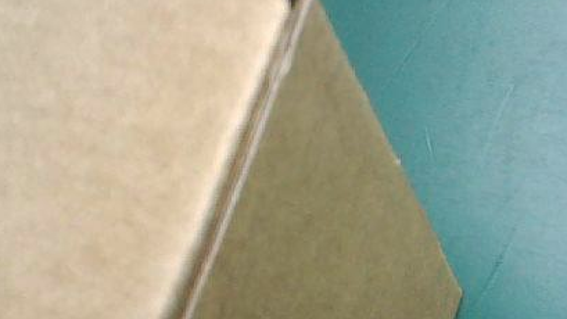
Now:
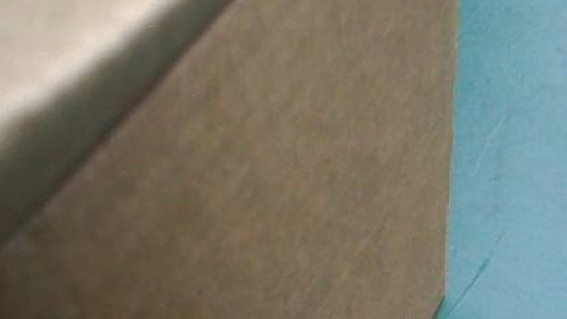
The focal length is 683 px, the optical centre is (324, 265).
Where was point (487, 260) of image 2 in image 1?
[499, 255]
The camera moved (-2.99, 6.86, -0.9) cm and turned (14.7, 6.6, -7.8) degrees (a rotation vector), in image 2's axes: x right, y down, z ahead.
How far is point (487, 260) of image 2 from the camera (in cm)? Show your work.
Same point in image 1: (499, 255)
Lens distortion: small
Corrected for the turn = (499, 255) rotated by (-14.7, -6.6, 7.8) degrees = (409, 451)
Disparity in y = 451 - 260 = 191 px
Pixels from centre = 451 - 265 = 186 px
Depth = (focal length · move down - pixels from centre · move ahead) / disparity = (683 · 6.86 - 186 · (-0.9)) / 191 = (4685.38 - (-167.4)) / 191 = 4852.78 / 191 = 25.4 cm
